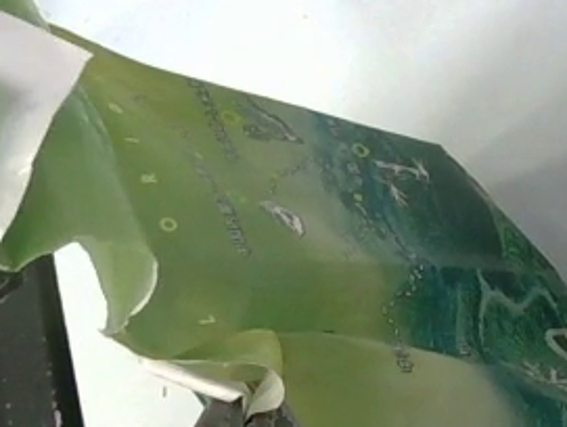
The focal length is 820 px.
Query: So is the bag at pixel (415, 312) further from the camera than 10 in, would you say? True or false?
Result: false
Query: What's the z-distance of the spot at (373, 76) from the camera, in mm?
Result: 437 mm
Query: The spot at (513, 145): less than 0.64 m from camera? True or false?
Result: true
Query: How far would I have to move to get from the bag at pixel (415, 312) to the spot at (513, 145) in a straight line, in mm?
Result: 192 mm
